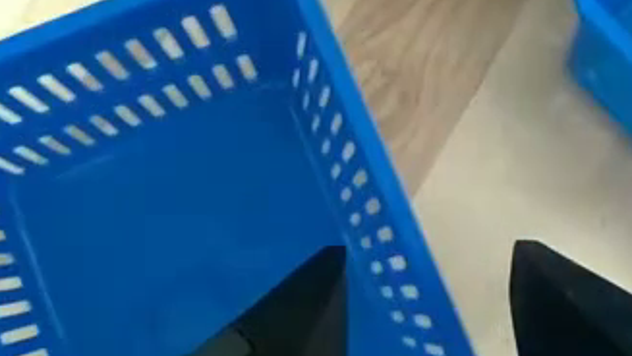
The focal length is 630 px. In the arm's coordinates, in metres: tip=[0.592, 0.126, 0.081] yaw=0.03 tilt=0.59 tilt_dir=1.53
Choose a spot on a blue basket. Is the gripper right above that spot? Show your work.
Blue basket: at (72, 192)
Going straight down, the gripper lands at: (421, 274)
Error right in the picture ≈ -0.092 m
Error up in the picture ≈ 0.026 m
Picture right, in the arm's axes = (cos(yaw), sin(yaw)) = (cos(0.03), sin(0.03)) = (1.000, 0.030)
Picture up, in the arm's axes = (-sin(yaw), cos(yaw)) = (-0.030, 1.000)
Move = error right × picture right + error up × picture up = -0.092 × (1.000, 0.030) + 0.026 × (-0.030, 1.000) = (-0.093, 0.023) m
New position = tip + move = (0.592, 0.126) + (-0.093, 0.023) = (0.499, 0.149) m
Length of the move = √((-0.093)² + 0.023²) = 0.096 m
Lined up (within 0.02 m)? 0.096 ≥ 0.02, so no
